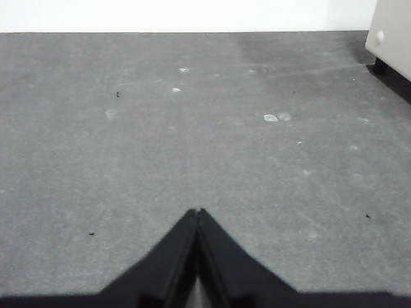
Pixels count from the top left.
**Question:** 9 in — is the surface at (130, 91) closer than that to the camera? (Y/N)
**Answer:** N

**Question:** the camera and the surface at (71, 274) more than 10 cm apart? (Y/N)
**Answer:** Y

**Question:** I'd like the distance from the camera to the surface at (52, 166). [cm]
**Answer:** Maybe 34.9 cm.

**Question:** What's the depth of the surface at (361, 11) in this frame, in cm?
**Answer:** Estimated at 74.5 cm.

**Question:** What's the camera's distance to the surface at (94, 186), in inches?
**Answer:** It's roughly 12.9 in from the lens.

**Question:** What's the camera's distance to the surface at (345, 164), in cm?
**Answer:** That's 37.1 cm.

